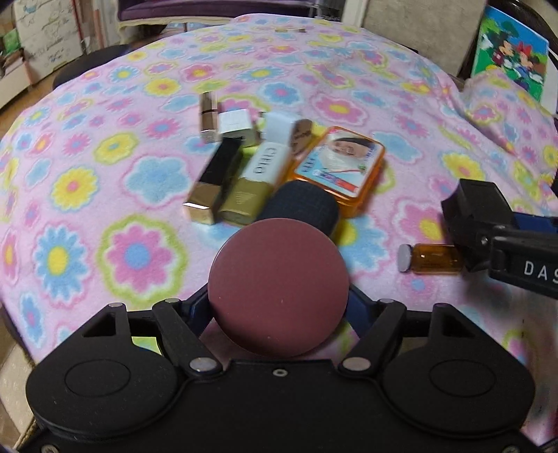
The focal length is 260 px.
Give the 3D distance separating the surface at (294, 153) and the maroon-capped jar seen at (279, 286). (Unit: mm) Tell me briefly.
approx 144 mm
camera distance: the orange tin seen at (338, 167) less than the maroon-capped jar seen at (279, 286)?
No.
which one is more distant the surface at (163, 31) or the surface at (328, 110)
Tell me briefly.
It's the surface at (163, 31).
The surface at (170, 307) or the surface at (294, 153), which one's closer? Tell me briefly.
The surface at (170, 307) is closer.
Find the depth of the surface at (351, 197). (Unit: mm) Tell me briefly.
178 mm.
